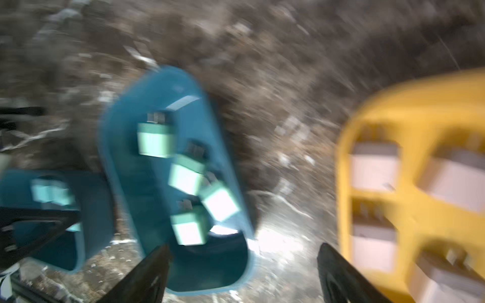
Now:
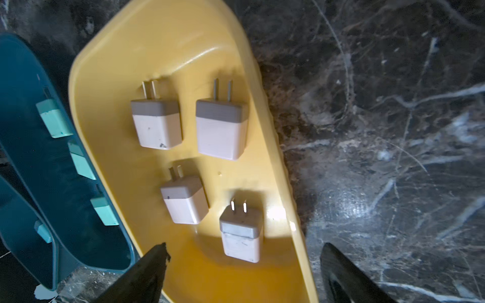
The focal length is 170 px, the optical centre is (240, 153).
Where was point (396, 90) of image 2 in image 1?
out of view
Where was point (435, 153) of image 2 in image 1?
out of view
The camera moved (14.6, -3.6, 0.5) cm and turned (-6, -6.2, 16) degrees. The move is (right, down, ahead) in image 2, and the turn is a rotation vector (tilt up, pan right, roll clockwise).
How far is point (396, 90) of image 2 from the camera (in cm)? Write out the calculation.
Match in image 1: out of view, so can't triangulate
Depth by eye ≈ 12.0 cm
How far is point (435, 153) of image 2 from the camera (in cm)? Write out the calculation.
Match in image 1: out of view, so can't triangulate
Depth by eye ≈ 12.2 cm
